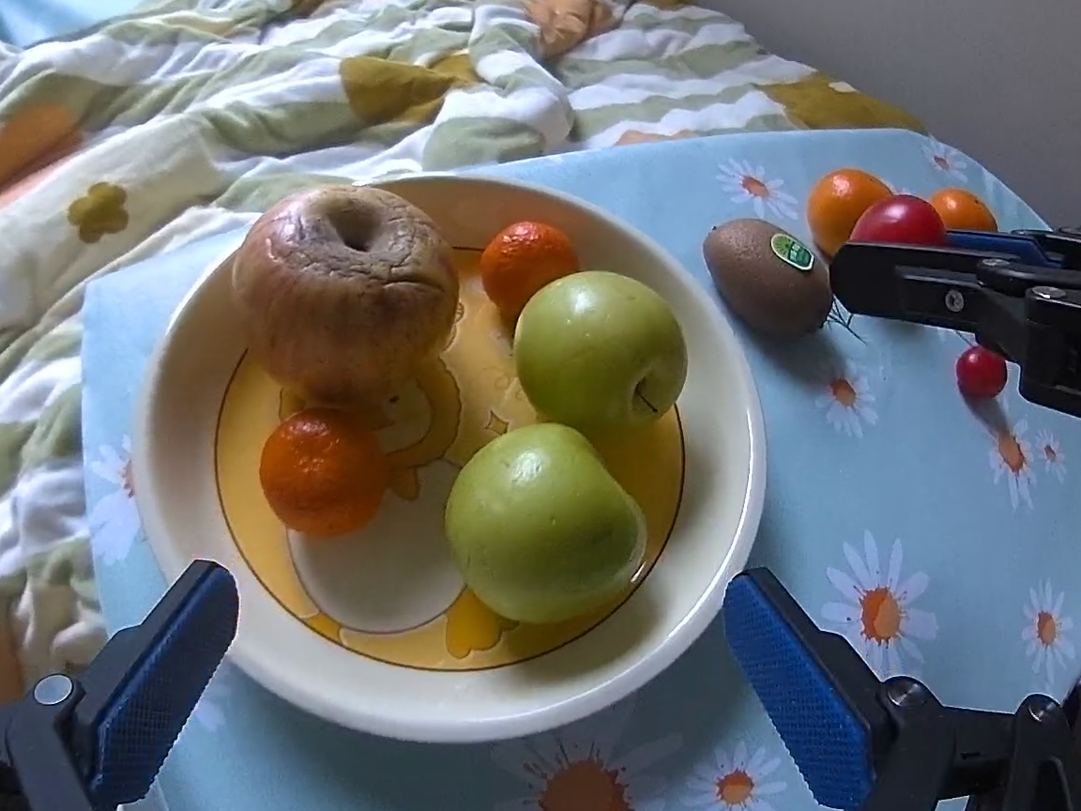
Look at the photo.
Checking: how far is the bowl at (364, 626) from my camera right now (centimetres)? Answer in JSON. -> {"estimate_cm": 15.9}
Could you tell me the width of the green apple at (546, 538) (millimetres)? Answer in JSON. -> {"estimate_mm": 45}
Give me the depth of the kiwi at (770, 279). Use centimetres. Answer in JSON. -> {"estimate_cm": 21.6}
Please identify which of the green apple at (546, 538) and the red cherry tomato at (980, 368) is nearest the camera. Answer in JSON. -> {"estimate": "green apple"}
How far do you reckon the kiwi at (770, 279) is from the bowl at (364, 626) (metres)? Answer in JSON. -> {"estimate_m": 0.203}
